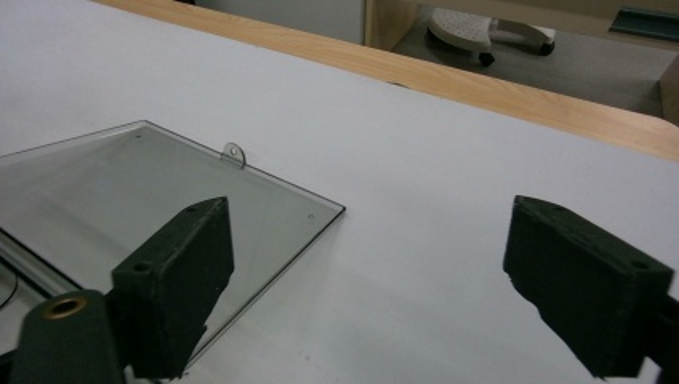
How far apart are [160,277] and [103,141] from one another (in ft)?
0.83

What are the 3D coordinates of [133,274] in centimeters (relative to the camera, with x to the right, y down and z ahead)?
(-3.7, 1.5, 6.3)

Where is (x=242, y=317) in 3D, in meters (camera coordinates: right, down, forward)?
(-0.047, 0.061, 0.169)

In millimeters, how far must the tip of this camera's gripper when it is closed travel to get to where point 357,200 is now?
108

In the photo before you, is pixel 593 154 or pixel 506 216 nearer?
pixel 506 216

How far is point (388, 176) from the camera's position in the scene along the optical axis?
0.23 metres

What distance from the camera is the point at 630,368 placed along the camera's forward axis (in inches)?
2.70

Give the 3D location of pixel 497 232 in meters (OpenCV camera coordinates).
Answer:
(0.092, 0.024, 0.203)

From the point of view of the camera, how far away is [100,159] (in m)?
0.25

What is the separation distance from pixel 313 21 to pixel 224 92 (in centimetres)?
128.8

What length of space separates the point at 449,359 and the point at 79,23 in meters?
0.52

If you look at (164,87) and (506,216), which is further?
(164,87)

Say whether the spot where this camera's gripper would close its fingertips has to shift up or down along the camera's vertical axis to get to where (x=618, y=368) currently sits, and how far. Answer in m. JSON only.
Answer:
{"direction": "down", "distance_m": 0.029}

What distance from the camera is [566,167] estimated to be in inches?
9.44

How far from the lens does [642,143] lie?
28.7cm

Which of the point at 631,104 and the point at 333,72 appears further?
the point at 631,104

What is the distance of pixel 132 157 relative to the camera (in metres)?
0.25

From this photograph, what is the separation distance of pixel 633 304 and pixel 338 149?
20.4 centimetres

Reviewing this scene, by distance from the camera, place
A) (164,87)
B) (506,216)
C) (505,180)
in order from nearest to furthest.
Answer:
(506,216) < (505,180) < (164,87)

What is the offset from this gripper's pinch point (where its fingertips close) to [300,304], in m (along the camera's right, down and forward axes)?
(-0.028, 0.050, 0.061)

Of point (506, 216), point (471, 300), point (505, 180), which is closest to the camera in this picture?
point (471, 300)

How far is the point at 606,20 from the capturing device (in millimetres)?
1014

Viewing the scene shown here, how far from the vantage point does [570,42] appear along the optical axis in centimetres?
169.2

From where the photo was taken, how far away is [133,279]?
6.3 cm

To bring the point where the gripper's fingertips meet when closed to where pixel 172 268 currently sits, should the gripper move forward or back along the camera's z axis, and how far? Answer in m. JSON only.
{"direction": "back", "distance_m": 0.045}

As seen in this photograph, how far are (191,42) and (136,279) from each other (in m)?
0.38

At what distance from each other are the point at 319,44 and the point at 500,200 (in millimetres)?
294
